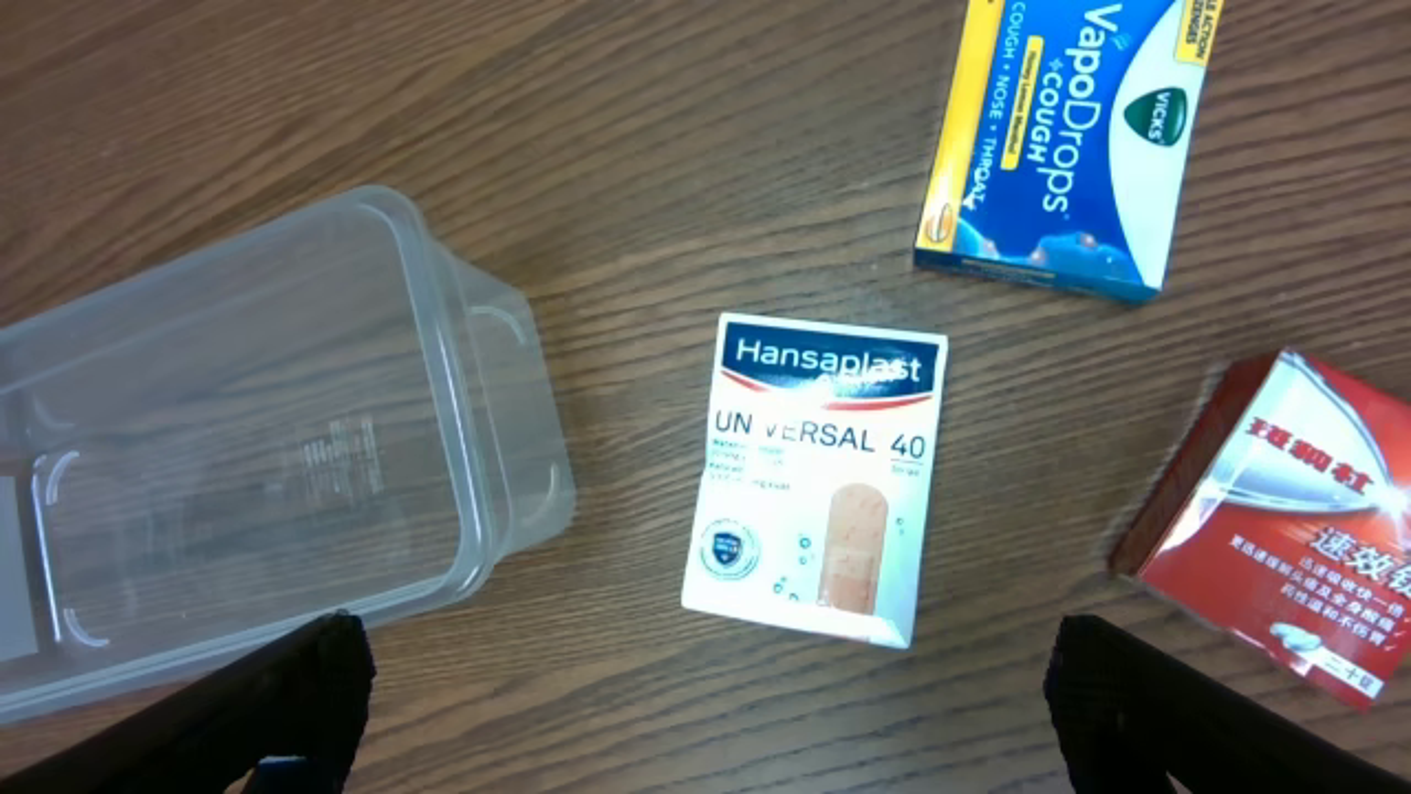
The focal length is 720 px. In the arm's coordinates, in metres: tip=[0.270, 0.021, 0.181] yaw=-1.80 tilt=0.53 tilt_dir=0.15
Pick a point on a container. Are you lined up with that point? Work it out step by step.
Container: pixel (281, 437)
Spot straight below the gripper: (798, 518)
Gap right in the image ≈ -0.249 m
Gap up in the image ≈ 0.027 m
Image right, in the arm's axes = (cos(yaw), sin(yaw)) = (cos(-1.80), sin(-1.80)) = (-0.227, -0.974)
Image up, in the arm's axes = (-sin(yaw), cos(yaw)) = (0.974, -0.227)
Move = gap right × image right + gap up × image up = -0.249 × (-0.227, -0.974) + 0.027 × (0.974, -0.227) = (0.083, 0.236) m
Target = tip + move = (0.270, 0.021) + (0.083, 0.236) = (0.353, 0.257) m
Length of the move = √(0.083² + 0.236²) = 0.250 m
Lined up (within 0.02 m)? 0.250 ≥ 0.02, so no
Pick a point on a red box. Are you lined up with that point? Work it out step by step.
Red box: pixel (1266, 541)
Spot straight below the gripper: (798, 518)
Gap right in the image ≈ 0.144 m
Gap up in the image ≈ -0.002 m
Image right, in the arm's axes = (cos(yaw), sin(yaw)) = (cos(-1.80), sin(-1.80)) = (-0.227, -0.974)
Image up, in the arm's axes = (-sin(yaw), cos(yaw)) = (0.974, -0.227)
Move = gap right × image right + gap up × image up = 0.144 × (-0.227, -0.974) + (-0.002) × (0.974, -0.227) = (-0.035, -0.140) m
Target = tip + move = (0.270, 0.021) + (-0.035, -0.140) = (0.235, -0.119) m
Length of the move = √((-0.035)² + (-0.140)²) = 0.144 m
Lined up (within 0.02 m)? 0.144 ≥ 0.02, so no
